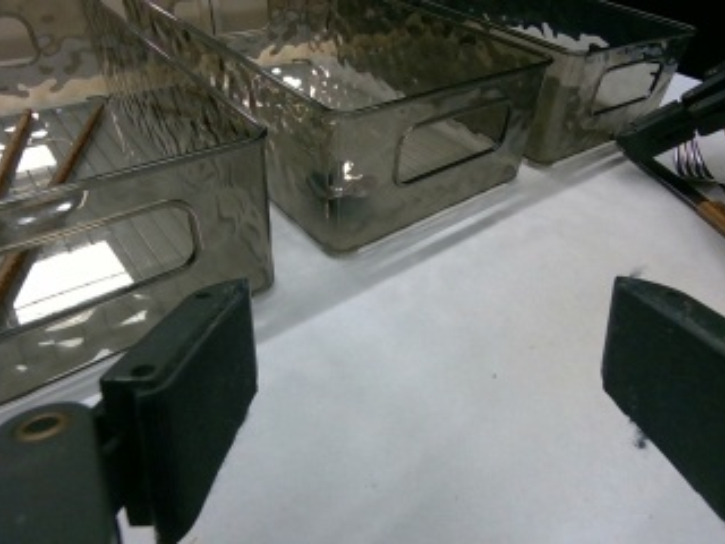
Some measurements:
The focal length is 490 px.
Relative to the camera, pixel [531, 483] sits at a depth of 16 centimetres.
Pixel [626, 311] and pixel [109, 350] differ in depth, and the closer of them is pixel [626, 311].
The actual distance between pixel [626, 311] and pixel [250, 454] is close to 13 centimetres.
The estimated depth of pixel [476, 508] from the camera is 16 centimetres.
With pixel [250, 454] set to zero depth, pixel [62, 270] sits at 7 centimetres.
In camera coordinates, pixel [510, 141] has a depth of 29 centimetres.
